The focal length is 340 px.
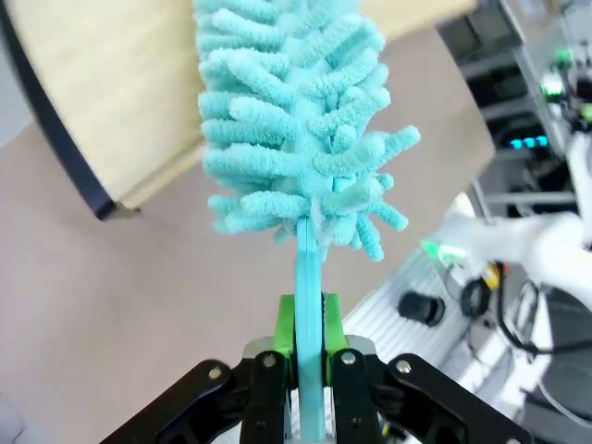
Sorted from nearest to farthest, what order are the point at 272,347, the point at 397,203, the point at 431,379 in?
the point at 431,379 → the point at 272,347 → the point at 397,203

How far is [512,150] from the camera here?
165.6cm

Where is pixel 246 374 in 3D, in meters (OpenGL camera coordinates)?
(-0.016, -0.046, -0.098)

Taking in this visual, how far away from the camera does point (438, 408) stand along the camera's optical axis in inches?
3.03

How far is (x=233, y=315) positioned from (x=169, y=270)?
12.6 cm

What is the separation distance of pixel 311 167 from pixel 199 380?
0.078 m

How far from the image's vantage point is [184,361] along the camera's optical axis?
49.0cm

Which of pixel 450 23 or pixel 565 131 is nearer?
pixel 565 131

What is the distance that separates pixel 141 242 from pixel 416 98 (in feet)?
2.039

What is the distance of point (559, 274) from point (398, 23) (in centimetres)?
64.1

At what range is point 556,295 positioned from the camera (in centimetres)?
278.0

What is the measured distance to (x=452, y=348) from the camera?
96.9cm

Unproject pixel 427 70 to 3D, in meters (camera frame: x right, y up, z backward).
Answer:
(0.310, 0.368, -0.692)

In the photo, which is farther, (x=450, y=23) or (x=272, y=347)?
(x=450, y=23)

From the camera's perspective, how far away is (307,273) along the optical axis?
0.117m

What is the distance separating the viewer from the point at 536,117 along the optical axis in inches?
70.72

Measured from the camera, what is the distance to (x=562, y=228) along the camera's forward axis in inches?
23.11
